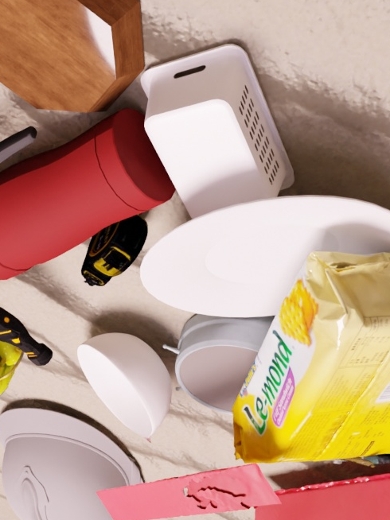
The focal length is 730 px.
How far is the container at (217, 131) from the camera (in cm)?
53.1
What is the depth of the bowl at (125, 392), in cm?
74.0
